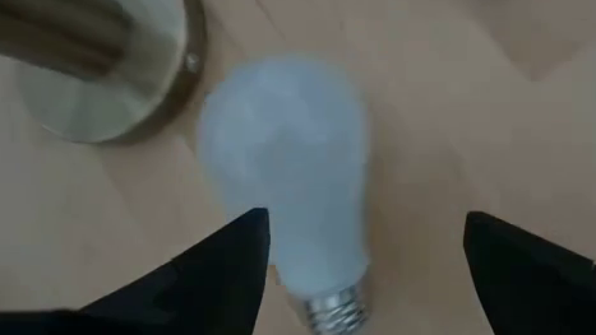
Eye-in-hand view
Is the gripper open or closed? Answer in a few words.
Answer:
It is open.
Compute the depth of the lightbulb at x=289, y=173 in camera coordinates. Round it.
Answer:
Roughly 16 cm
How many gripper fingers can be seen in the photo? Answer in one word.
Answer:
Two
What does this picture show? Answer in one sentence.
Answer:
A white lightbulb with a metal screw base lies on a light wooden surface next to a round metallic object, with black gripper fingers in the foreground.
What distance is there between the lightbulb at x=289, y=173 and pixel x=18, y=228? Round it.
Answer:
Roughly 16 cm
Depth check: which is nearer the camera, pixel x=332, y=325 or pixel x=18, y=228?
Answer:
Pixel x=332, y=325
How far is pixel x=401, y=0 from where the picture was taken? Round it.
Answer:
Roughly 16 cm
